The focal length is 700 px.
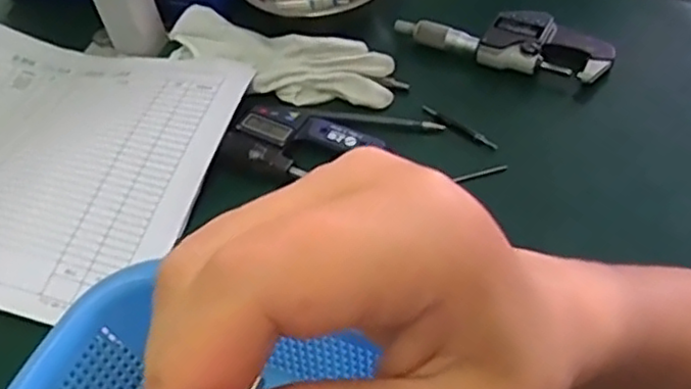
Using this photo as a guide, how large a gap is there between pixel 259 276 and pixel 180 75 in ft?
1.344

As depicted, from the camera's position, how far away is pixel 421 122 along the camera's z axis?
477 mm

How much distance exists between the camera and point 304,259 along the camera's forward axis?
4.69 inches

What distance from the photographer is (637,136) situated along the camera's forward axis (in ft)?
1.510

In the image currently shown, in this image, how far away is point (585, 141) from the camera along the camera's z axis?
18.20 inches

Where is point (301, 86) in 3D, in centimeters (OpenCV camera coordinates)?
(-3.1, -7.8, 49.8)

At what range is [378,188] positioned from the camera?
5.22 inches

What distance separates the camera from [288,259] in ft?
0.390

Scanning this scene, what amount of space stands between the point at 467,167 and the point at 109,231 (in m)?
0.233

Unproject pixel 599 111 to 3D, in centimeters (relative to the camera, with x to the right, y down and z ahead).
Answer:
(17.7, -5.7, 47.4)

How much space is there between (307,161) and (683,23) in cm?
31.1

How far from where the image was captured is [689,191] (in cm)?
43.7

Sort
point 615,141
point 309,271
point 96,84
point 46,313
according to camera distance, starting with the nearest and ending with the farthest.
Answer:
point 309,271 < point 46,313 < point 615,141 < point 96,84

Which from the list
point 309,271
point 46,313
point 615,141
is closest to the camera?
point 309,271

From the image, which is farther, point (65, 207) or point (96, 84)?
point (96, 84)

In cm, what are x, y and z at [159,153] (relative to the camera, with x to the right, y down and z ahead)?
(-12.2, -2.7, 46.4)

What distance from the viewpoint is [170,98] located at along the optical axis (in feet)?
1.603

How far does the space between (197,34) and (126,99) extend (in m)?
0.075

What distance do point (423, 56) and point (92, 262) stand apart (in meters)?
0.271

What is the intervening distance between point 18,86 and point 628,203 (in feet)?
1.472

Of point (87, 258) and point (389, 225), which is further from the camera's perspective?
point (87, 258)

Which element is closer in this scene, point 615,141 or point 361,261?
point 361,261

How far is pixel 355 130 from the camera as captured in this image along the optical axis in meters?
0.471
